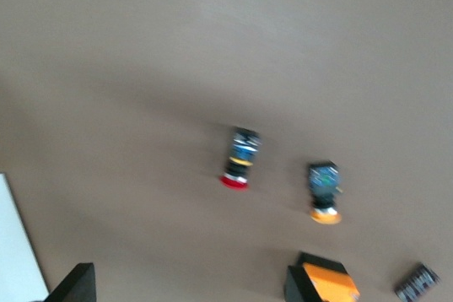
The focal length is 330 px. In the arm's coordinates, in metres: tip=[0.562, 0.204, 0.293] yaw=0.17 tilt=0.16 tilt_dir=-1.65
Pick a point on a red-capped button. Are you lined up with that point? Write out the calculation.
Red-capped button: at (240, 161)
Spot straight below the gripper: (213, 141)
Offset right in the image ≈ 0.036 m
Offset up in the image ≈ -0.018 m
Image right, in the arm's axes = (cos(yaw), sin(yaw)) = (cos(0.17), sin(0.17)) = (0.986, 0.169)
Image up, in the arm's axes = (-sin(yaw), cos(yaw)) = (-0.169, 0.986)
Move = offset right * image right + offset up * image up = 0.036 * (0.986, 0.169) + (-0.018) * (-0.169, 0.986) = (0.039, -0.012) m
Goal = tip + move = (0.562, 0.204) + (0.039, -0.012) = (0.601, 0.192) m
Length of the move = sqrt(0.039^2 + (-0.012)^2) = 0.041 m
Lined up (within 0.02 m)? 0.041 >= 0.02, so no
